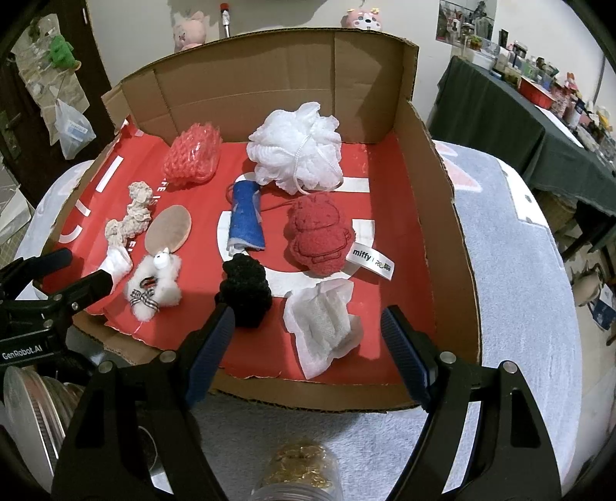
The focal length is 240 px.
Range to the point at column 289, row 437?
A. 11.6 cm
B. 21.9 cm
A.
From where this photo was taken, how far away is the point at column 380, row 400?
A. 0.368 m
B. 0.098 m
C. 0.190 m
B.
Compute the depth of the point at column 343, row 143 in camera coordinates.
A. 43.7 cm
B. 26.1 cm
B.
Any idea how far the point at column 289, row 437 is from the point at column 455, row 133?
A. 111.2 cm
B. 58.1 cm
A.
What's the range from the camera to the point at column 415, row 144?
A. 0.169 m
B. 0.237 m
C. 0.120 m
A.
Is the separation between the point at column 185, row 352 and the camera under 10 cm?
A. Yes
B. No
A.
